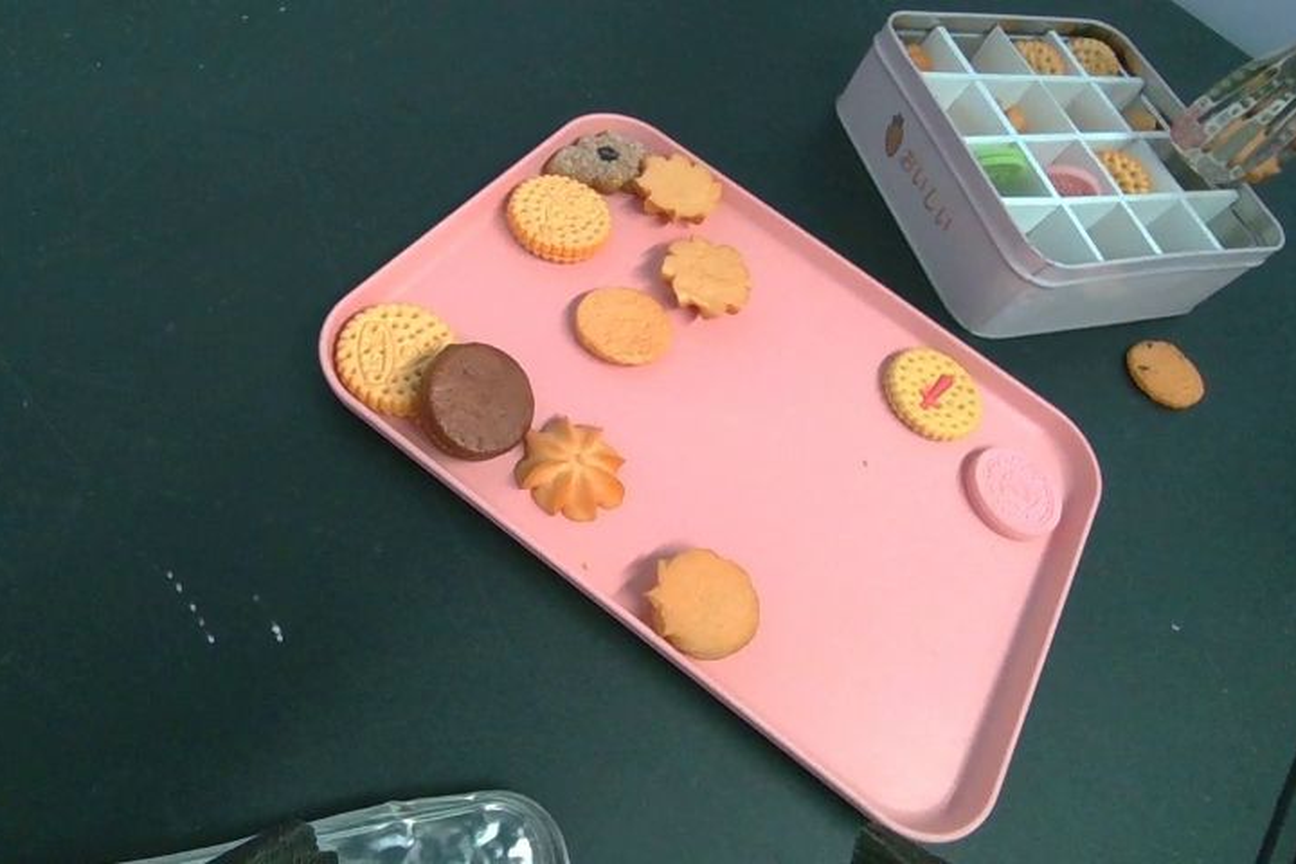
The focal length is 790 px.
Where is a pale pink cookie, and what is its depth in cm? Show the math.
Pixel: (1012, 492)
Opposite edges: (973, 455), (1048, 530)
Size in pixels = √((1048 − 973)² + (530 − 455)²) = 106 px
True size ≈ 4.5 cm
Distance from the camera = focal length × true size / size in pixels = 790 × 4.5 / 106 = 33.5 cm
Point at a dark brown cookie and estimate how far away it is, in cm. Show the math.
Pixel: (476, 398)
Opposite edges: (476, 342), (476, 459)
Size in pixels = 459 − 342 = 117 px
True size ≈ 4.4 cm
Distance from the camera = focal length × true size / size in pixels = 790 × 4.4 / 117 = 29.7 cm
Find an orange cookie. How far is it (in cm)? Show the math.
Pixel: (702, 603)
Opposite edges: (656, 581), (757, 632)
Size in pixels = √((757 − 656)² + (632 − 581)²) = 113 px
True size ≈ 4.0 cm
Distance from the camera = focal length × true size / size in pixels = 790 × 4.0 / 113 = 28.0 cm
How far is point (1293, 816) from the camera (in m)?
0.312
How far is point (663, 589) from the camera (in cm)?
27.8
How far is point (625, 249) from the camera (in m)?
0.368
